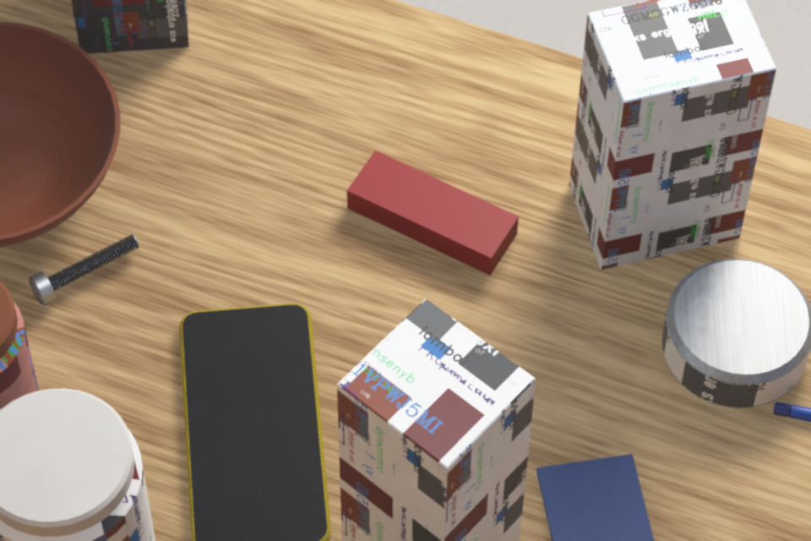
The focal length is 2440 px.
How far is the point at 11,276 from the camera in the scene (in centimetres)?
145.0

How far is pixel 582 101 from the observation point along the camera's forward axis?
1407mm

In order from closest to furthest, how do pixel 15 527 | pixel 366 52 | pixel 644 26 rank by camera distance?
pixel 15 527
pixel 644 26
pixel 366 52

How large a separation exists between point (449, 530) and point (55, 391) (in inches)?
8.71

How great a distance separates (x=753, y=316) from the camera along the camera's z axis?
1.397 metres

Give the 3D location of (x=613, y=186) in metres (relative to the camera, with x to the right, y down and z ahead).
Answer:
(0.118, -0.048, 1.383)

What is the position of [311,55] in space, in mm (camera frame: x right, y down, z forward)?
(-60, -136, 1543)

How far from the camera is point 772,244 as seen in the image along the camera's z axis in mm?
1466

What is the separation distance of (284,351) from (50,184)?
0.618 feet

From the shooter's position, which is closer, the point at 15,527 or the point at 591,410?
the point at 15,527

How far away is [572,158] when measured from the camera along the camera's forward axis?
4.801 ft

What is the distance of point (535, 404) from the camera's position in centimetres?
140.4

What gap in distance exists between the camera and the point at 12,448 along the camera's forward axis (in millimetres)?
1249

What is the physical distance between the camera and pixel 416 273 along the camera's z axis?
1.453 meters

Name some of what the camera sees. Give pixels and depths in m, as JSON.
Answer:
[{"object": "box", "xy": [668, 126], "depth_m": 1.348}, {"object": "bolt", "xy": [78, 270], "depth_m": 1.437}]

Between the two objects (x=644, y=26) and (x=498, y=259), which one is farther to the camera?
(x=498, y=259)

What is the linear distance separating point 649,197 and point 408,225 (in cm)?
14.9

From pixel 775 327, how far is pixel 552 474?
0.505ft
